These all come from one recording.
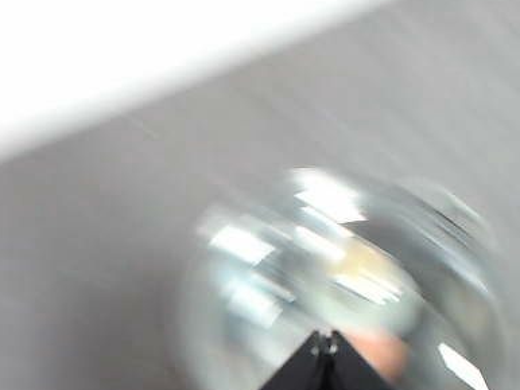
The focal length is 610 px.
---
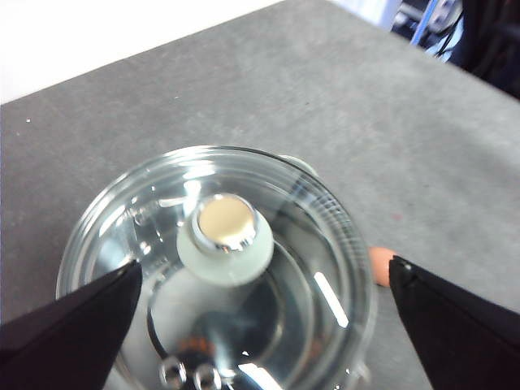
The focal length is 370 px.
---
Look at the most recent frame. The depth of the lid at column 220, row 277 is 26.1 centimetres.
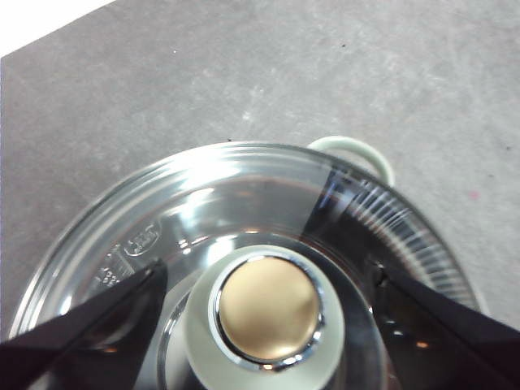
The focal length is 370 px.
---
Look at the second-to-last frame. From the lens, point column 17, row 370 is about 7.4 centimetres away.
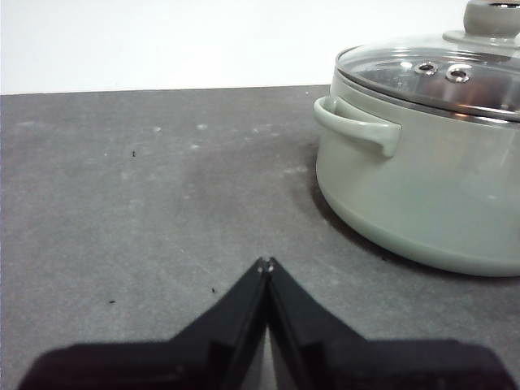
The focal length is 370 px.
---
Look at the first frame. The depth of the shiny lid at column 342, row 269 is 40.9 centimetres.
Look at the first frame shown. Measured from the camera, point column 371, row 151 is 72.1 centimetres away.
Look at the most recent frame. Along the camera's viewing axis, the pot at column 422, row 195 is 26.3 centimetres out.
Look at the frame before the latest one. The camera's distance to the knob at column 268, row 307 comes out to 13.9 centimetres.
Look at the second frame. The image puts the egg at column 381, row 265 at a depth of 44.3 centimetres.
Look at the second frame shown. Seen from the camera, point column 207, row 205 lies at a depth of 26.2 centimetres.
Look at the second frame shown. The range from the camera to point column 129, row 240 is 31.9 centimetres.
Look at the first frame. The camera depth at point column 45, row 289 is 62.2 centimetres.
